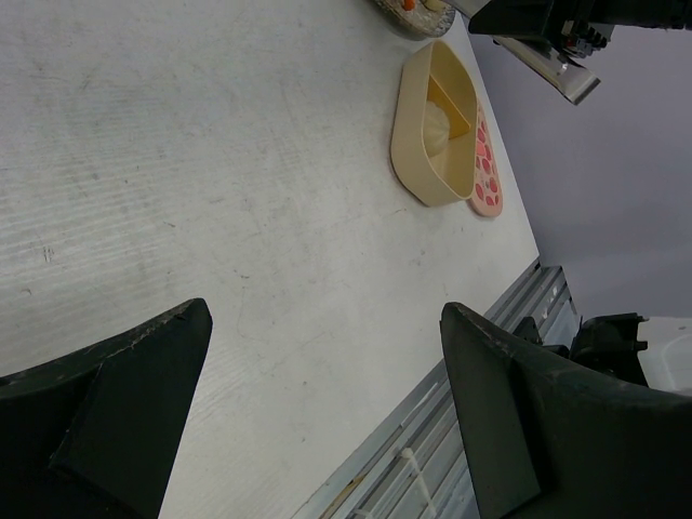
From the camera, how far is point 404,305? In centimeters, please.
It's about 40.3 cm away.

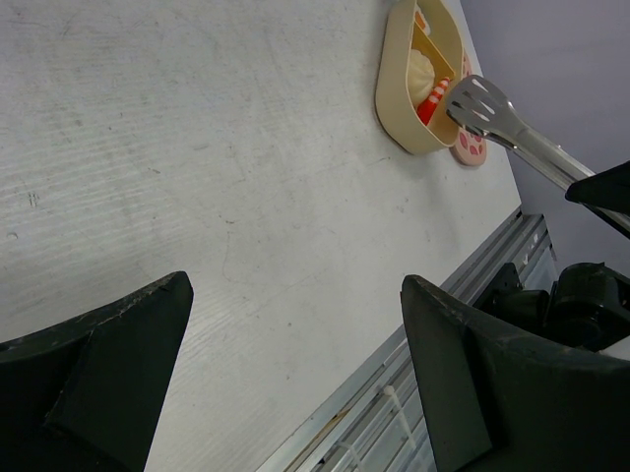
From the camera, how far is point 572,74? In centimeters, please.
It's about 58.3 cm away.

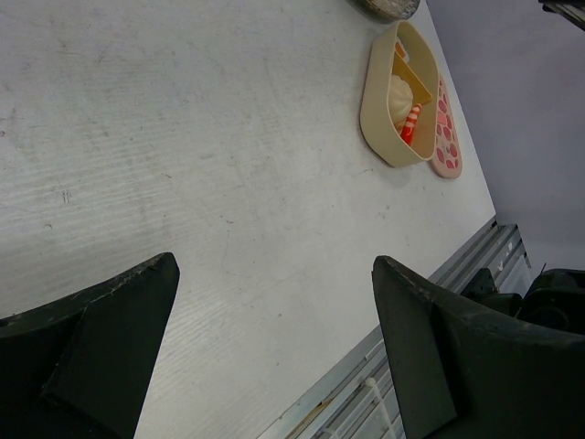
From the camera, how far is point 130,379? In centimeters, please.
It's about 10.8 cm away.

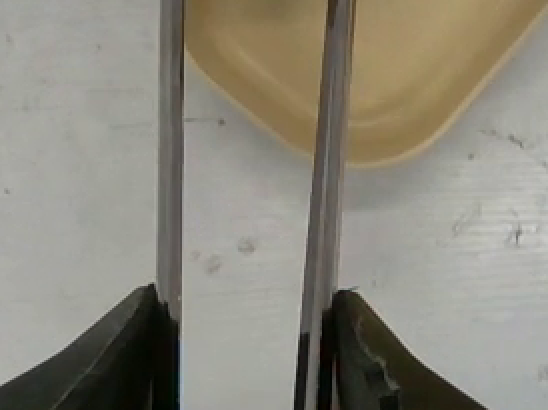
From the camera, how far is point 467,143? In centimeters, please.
It's about 28.1 cm away.

